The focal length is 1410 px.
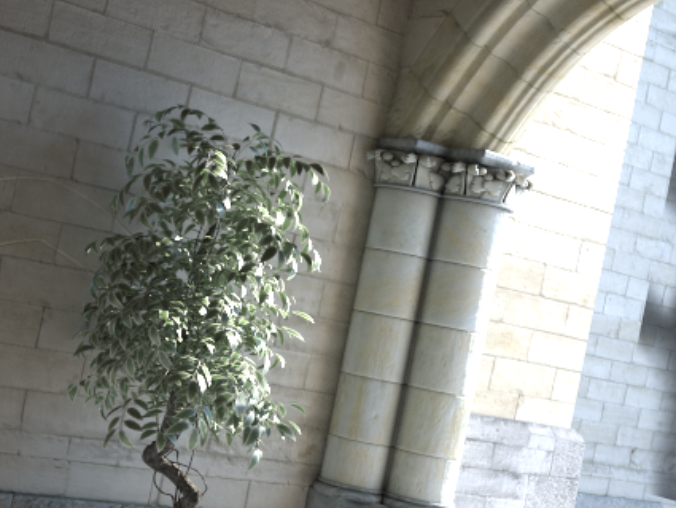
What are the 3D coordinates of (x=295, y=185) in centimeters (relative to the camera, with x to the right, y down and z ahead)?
(-14, -22, 457)

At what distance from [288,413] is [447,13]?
154cm

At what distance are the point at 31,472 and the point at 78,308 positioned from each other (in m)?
0.55

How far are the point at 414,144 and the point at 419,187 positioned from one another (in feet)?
0.51

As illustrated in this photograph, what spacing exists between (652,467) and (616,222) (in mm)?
2930

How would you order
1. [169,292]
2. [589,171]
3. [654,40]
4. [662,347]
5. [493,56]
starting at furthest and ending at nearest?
[654,40]
[662,347]
[589,171]
[493,56]
[169,292]

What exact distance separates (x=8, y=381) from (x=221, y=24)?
1393 mm

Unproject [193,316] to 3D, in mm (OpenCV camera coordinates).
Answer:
(-445, 191, 4305)

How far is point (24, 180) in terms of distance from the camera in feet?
14.3

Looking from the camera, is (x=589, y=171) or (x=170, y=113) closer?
(x=170, y=113)

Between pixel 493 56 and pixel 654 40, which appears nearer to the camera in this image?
pixel 493 56

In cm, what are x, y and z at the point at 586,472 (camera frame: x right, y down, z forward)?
(158, 139, 903)

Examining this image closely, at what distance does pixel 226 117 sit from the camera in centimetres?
481

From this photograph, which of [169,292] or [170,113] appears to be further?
[170,113]

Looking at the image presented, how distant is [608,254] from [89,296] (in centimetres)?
512

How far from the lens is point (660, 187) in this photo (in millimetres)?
9245

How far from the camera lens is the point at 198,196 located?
4.42 meters

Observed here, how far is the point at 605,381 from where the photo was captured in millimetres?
9073

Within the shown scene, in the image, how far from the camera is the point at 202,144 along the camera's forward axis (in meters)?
4.51

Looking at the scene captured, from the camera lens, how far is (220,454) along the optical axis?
490 cm

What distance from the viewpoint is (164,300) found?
13.5 ft

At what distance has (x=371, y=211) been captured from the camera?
17.2 feet

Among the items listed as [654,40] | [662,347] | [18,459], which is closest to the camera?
[18,459]
